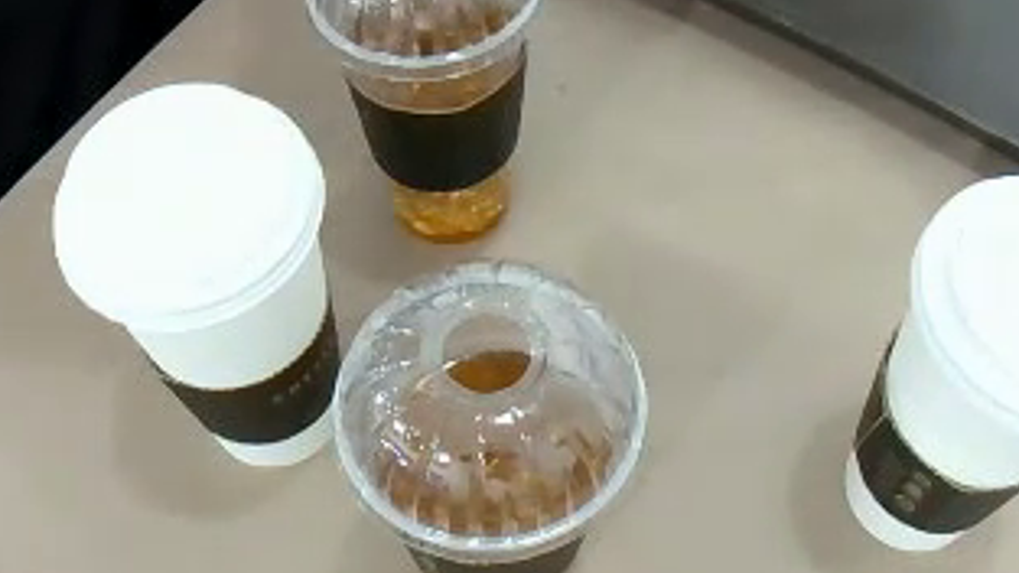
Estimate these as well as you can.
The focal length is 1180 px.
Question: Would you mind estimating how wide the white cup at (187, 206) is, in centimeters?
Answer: 8.4 cm

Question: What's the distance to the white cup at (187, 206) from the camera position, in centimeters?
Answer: 36.8 cm or so.

